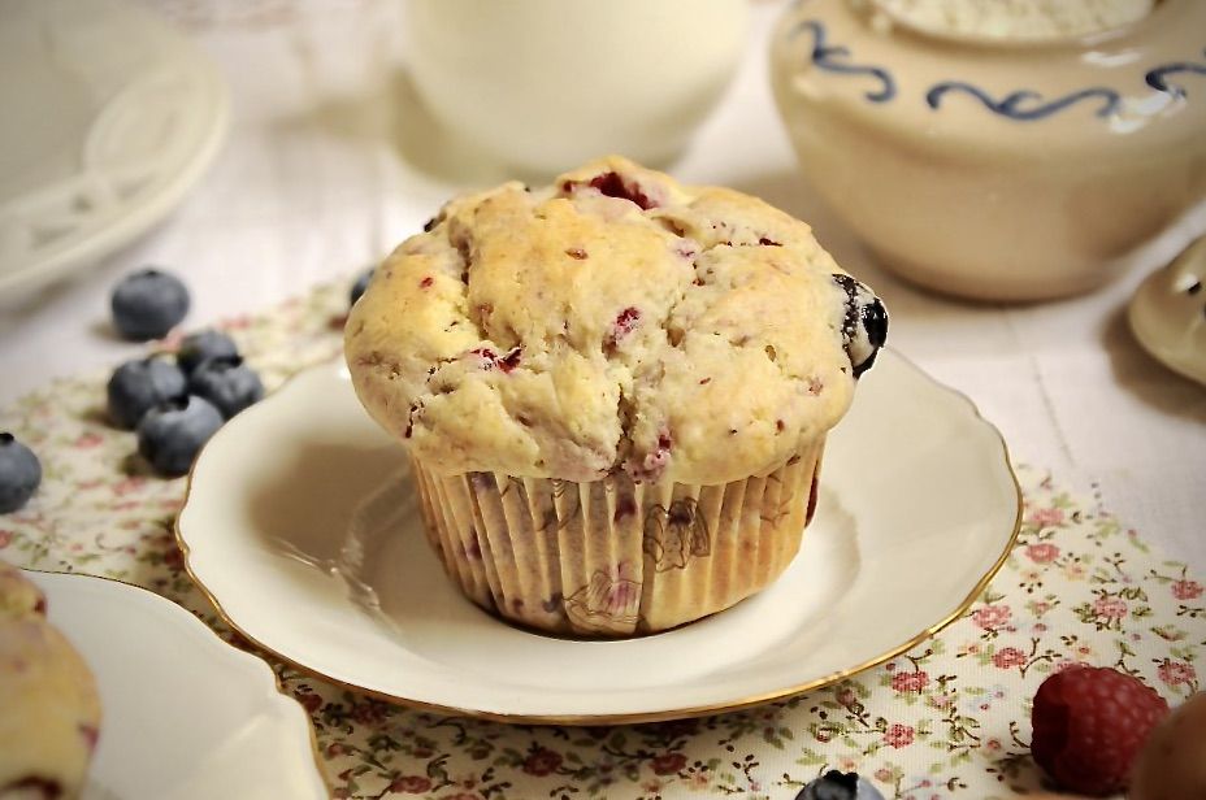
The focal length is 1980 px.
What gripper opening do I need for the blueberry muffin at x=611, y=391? About 8.0 centimetres.
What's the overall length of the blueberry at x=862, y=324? About 1.5 centimetres.
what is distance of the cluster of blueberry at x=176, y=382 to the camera About 39.6 centimetres.
